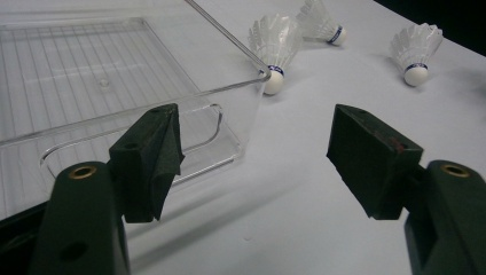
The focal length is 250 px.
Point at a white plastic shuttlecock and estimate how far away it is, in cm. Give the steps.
Location: (415, 42)
Endpoints: (403, 73), (423, 24)
Size in pixels = √((423 − 403)² + (73 − 24)²) = 53 px
Actual size ≈ 7.0 cm
Depth = focal length × actual size / size in pixels = 250 × 7.0 / 53 = 33.0 cm
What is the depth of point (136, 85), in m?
0.235
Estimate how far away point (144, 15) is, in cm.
33.5
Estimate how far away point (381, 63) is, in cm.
36.3
